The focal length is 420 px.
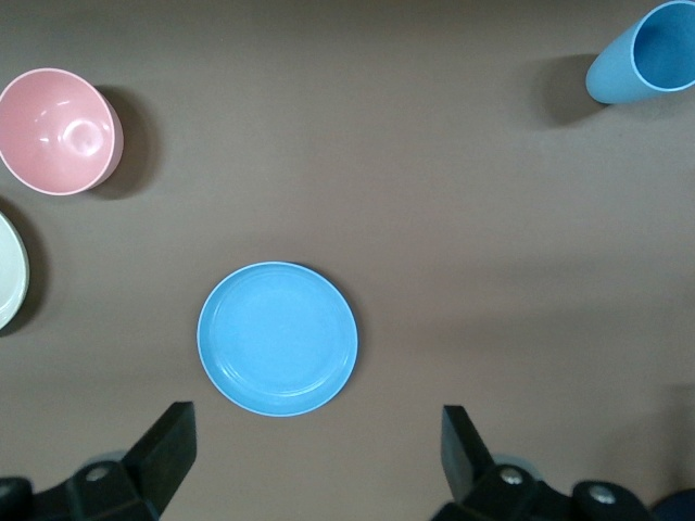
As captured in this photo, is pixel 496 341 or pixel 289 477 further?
pixel 289 477

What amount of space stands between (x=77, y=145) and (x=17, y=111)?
64 mm

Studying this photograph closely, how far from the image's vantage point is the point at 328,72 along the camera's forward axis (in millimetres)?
491

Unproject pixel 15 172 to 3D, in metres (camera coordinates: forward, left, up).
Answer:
(0.465, 0.374, 0.101)

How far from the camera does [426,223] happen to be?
20.21 inches

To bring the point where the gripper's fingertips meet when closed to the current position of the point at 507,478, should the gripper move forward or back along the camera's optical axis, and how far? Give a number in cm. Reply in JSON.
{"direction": "back", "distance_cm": 6.1}

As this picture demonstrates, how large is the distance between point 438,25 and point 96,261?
50.8 cm

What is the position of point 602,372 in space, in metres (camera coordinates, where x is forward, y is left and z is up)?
(0.534, -0.323, -0.142)

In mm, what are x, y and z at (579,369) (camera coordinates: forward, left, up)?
(535, -294, -138)

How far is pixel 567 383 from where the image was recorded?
53.8 cm

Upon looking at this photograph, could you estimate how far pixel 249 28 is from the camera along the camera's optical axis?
1.596ft

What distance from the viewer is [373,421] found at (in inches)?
21.82

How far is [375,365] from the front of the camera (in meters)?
0.54

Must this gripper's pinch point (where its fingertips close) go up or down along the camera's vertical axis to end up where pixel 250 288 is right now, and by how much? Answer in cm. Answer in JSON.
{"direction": "up", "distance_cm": 2.7}

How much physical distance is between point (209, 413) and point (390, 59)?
503mm

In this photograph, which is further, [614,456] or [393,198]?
[614,456]

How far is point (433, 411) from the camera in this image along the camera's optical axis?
0.55m

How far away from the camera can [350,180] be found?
0.51 metres

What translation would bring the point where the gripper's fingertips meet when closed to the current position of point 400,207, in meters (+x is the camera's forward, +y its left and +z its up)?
(0.348, -0.071, 0.126)

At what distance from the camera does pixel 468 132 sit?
1.627ft

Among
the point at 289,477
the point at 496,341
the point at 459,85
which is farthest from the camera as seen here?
the point at 289,477

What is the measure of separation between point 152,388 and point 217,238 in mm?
224

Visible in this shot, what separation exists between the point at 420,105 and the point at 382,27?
3.88 inches

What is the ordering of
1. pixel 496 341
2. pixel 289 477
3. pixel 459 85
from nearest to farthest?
pixel 459 85 → pixel 496 341 → pixel 289 477

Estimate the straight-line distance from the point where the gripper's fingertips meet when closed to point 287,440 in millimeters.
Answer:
443

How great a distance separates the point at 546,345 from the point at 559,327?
2.8 cm
